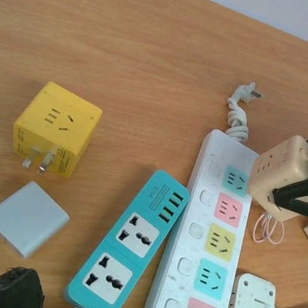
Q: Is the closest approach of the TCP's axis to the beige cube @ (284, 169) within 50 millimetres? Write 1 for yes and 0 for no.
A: 0
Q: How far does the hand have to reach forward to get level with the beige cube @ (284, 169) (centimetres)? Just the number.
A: 19.0
